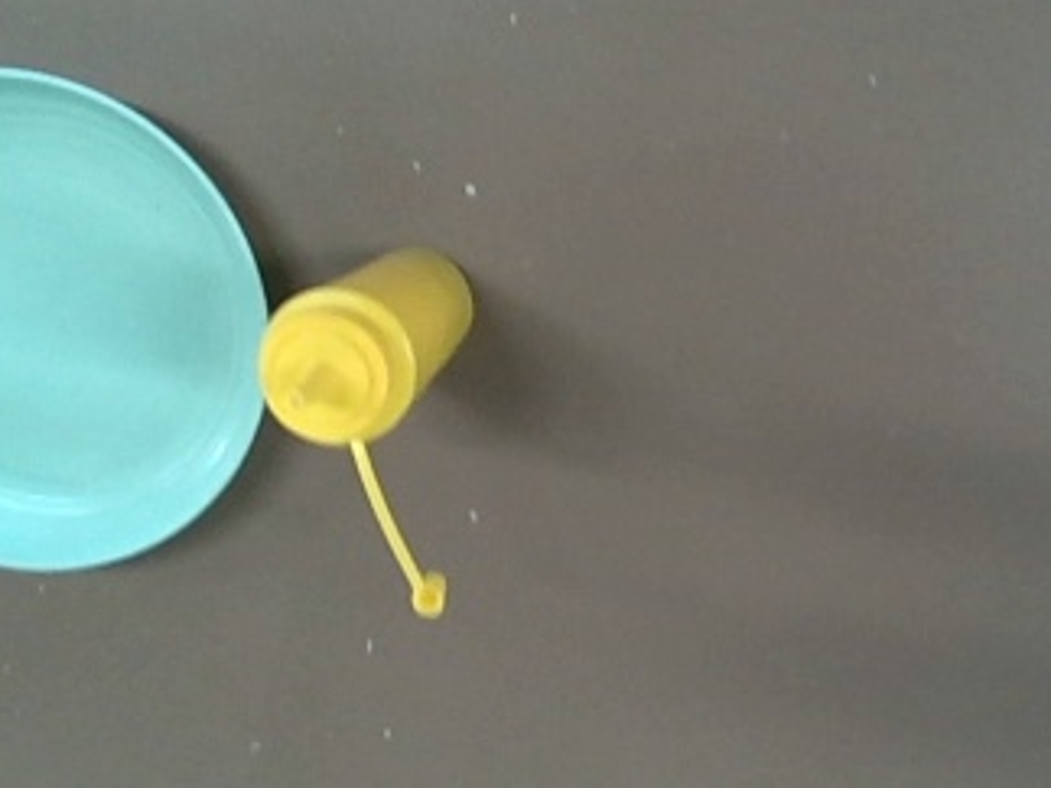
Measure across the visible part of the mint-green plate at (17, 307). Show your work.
Physical size ≈ 19.9 cm
Edge pixels: (14, 70), (14, 568)
Size in pixels = 568 − 70 = 498 px
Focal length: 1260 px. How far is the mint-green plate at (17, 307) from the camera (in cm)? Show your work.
Distance from the camera = focal length × physical size ÷ size in pixels = 1260 × 19.9 ÷ 498 = 50.3 cm
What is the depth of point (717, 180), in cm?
50.0
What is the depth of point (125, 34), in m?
0.488
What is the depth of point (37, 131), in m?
0.485
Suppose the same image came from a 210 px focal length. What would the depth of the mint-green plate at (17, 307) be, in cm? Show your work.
Distance from the camera = focal length × physical size ÷ size in pixels = 210 × 19.9 ÷ 498 = 8.4 cm
